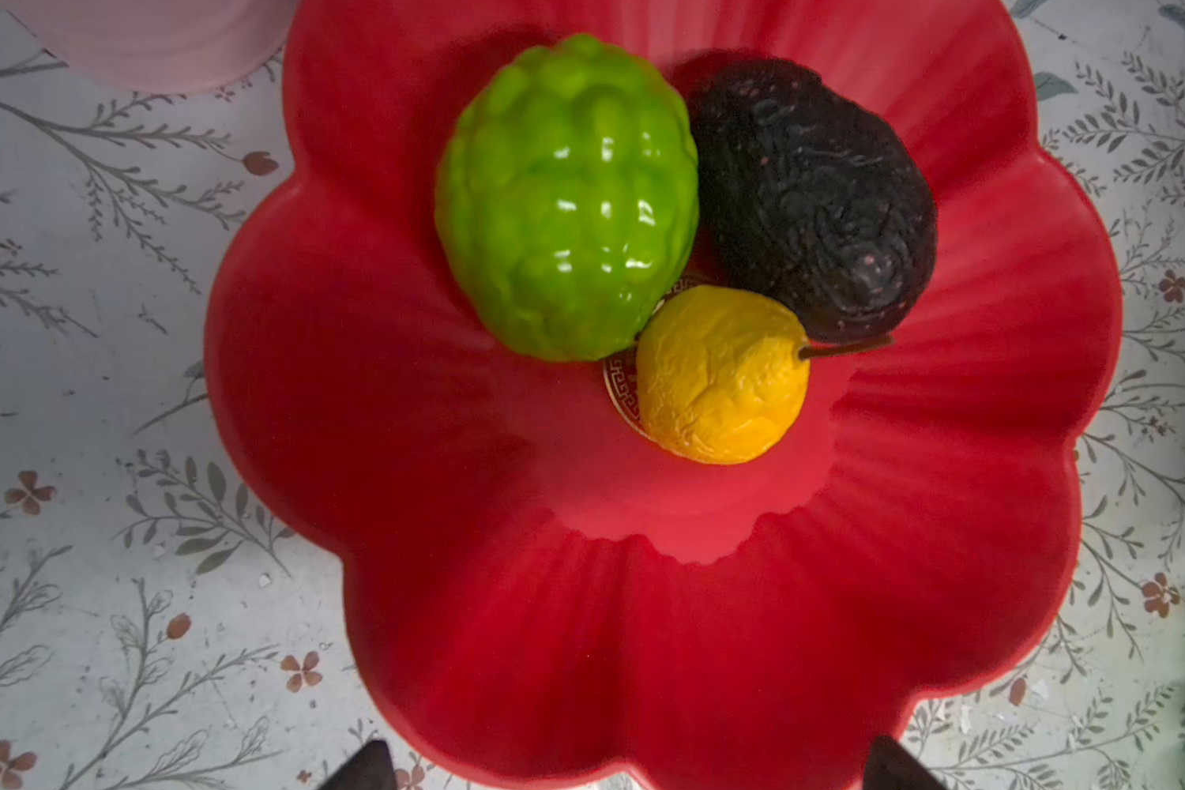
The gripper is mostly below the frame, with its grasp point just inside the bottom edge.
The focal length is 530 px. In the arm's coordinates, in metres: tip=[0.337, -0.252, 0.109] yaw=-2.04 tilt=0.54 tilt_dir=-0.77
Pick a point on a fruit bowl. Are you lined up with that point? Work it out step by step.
Fruit bowl: pixel (612, 607)
Going straight down, the gripper lands at: (581, 656)
Offset right in the image: about 0.012 m
Offset up in the image: about 0.010 m
Image right, in the arm's axes = (cos(yaw), sin(yaw)) = (cos(-2.04), sin(-2.04)) = (-0.452, -0.892)
Image up, in the arm's axes = (-sin(yaw), cos(yaw)) = (0.892, -0.452)
Move = offset right * image right + offset up * image up = 0.012 * (-0.452, -0.892) + 0.010 * (0.892, -0.452) = (0.003, -0.015) m
Target = tip + move = (0.337, -0.252) + (0.003, -0.015) = (0.340, -0.267) m
Distance to move = sqrt(0.003^2 + (-0.015)^2) = 0.015 m
Lined up (within 0.02 m)? 0.015 < 0.02, so yes
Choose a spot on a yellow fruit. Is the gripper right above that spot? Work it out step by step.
Yellow fruit: pixel (723, 374)
Going straight down, the gripper lands at: (581, 656)
Offset right in the image: about 0.034 m
Offset up in the image: about 0.076 m
Image right, in the arm's axes = (cos(yaw), sin(yaw)) = (cos(-2.04), sin(-2.04)) = (-0.452, -0.892)
Image up, in the arm's axes = (-sin(yaw), cos(yaw)) = (0.892, -0.452)
Move = offset right * image right + offset up * image up = 0.034 * (-0.452, -0.892) + 0.076 * (0.892, -0.452) = (0.052, -0.065) m
Target = tip + move = (0.337, -0.252) + (0.052, -0.065) = (0.389, -0.317) m
Distance to move = sqrt(0.052^2 + (-0.065)^2) = 0.083 m
Lined up (within 0.02 m)? 0.083 >= 0.02, so no
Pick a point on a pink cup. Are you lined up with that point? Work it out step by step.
Pink cup: pixel (154, 41)
Going straight down, the gripper lands at: (581, 656)
Offset right in the image: about -0.120 m
Offset up in the image: about 0.166 m
Image right, in the arm's axes = (cos(yaw), sin(yaw)) = (cos(-2.04), sin(-2.04)) = (-0.452, -0.892)
Image up, in the arm's axes = (-sin(yaw), cos(yaw)) = (0.892, -0.452)
Move = offset right * image right + offset up * image up = -0.120 * (-0.452, -0.892) + 0.166 * (0.892, -0.452) = (0.202, 0.032) m
Target = tip + move = (0.337, -0.252) + (0.202, 0.032) = (0.539, -0.220) m
Distance to move = sqrt(0.202^2 + 0.032^2) = 0.205 m
Lined up (within 0.02 m)? 0.205 >= 0.02, so no
